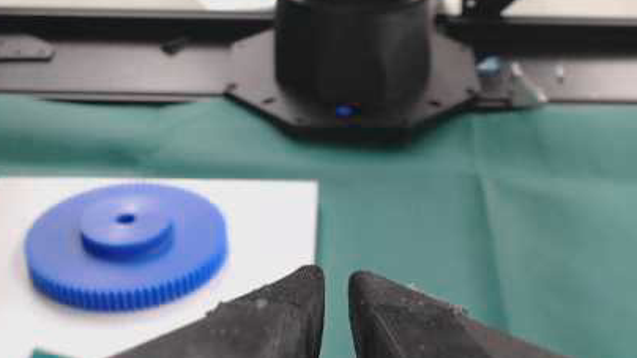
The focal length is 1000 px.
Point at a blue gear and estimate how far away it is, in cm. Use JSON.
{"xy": [126, 246], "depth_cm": 59.8}
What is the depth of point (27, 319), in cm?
57.5
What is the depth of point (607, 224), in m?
0.67
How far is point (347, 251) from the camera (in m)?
0.64
